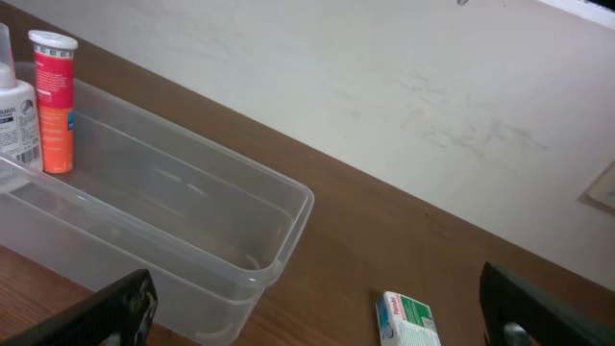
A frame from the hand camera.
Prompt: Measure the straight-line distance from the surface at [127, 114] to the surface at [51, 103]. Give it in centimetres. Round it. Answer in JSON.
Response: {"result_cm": 7}

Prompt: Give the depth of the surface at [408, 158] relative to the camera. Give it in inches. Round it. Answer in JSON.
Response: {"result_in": 24}

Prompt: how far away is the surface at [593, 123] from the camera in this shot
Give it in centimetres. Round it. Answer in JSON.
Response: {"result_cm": 52}

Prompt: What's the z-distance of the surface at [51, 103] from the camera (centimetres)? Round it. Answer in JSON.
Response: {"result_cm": 29}

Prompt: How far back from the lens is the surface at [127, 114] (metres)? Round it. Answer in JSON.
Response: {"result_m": 0.31}

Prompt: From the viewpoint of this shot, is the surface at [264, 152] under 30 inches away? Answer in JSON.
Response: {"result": true}

